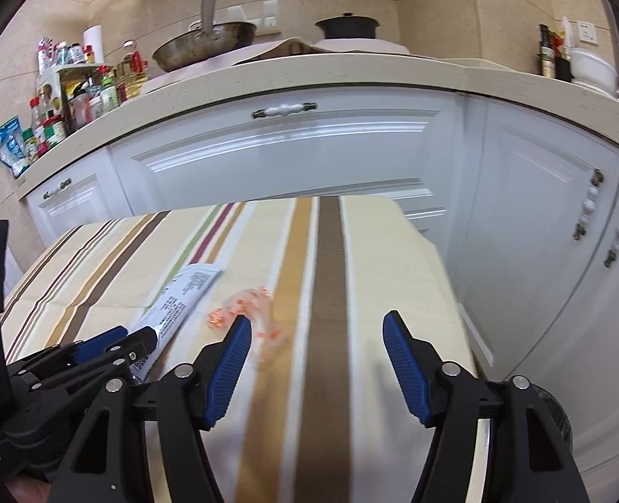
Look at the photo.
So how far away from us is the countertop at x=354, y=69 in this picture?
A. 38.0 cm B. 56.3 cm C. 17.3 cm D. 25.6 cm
A. 38.0 cm
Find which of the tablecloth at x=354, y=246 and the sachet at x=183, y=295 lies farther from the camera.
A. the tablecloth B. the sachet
A. the tablecloth
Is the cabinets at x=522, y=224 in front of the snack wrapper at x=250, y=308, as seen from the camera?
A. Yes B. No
B. No
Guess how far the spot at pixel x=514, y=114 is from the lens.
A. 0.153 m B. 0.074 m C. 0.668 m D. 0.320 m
D. 0.320 m
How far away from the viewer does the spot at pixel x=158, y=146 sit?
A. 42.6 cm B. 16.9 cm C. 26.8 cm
A. 42.6 cm
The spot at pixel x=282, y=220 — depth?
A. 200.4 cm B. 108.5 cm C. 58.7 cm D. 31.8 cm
D. 31.8 cm
